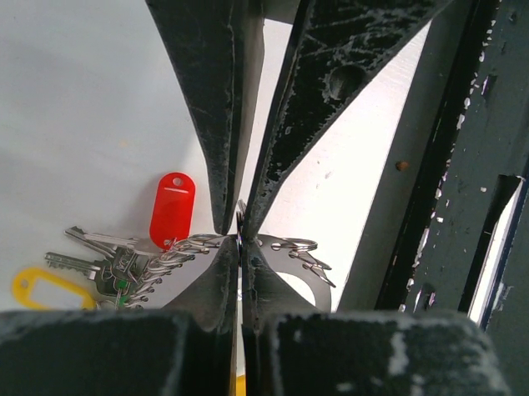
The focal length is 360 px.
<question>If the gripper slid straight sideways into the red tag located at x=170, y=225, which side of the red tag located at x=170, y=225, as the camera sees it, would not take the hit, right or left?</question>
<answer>left</answer>
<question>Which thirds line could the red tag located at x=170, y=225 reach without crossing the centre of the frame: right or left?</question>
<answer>left</answer>
